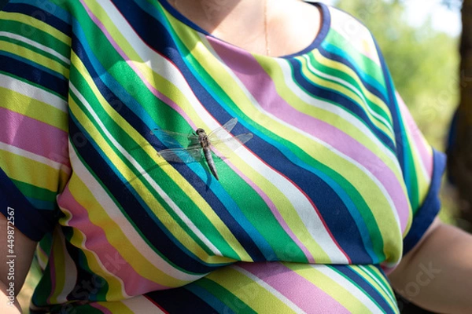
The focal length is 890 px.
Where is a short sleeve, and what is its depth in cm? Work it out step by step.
Pixel: (414, 167)
Edges: (380, 56), (421, 238)
Size in pixels = √((421 − 380)² + (238 − 56)²) = 187 px
Real size ≈ 20.0 cm
Depth = focal length × real size ÷ size in pixels = 890 × 20.0 ÷ 187 = 95.2 cm
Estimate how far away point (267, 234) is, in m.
0.794
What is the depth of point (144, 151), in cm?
76.9
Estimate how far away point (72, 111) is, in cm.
75.7
